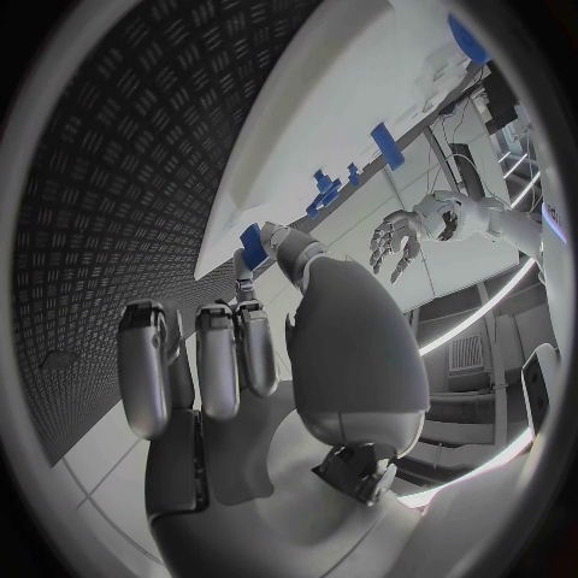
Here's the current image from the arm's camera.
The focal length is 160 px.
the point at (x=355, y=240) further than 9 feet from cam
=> No
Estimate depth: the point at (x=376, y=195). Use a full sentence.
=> The estimated depth of the point at (x=376, y=195) from the camera is 4.1 feet.
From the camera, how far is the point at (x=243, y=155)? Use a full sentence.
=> The camera sees the point at (x=243, y=155) at a depth of 0.2 feet.
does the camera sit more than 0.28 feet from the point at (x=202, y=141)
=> No
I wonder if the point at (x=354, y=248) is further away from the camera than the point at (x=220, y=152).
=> Yes
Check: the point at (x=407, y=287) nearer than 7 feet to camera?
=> Yes
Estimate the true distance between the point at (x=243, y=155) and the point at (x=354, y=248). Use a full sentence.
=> The vector from the point at (x=243, y=155) to the point at (x=354, y=248) has a length of 5.6 feet.
